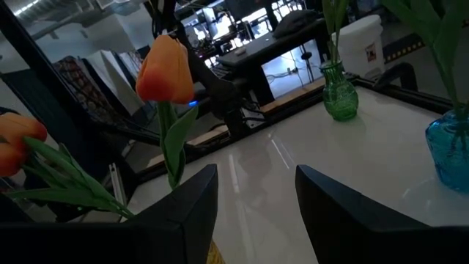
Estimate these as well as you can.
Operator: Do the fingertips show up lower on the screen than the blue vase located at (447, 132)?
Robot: yes
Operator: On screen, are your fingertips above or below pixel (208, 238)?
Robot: above
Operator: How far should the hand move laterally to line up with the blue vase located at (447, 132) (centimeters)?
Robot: right 24.0 cm
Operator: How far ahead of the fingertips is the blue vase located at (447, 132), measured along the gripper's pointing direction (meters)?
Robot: 0.167 m
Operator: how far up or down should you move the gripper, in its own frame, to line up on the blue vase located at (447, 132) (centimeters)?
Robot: down 4.2 cm
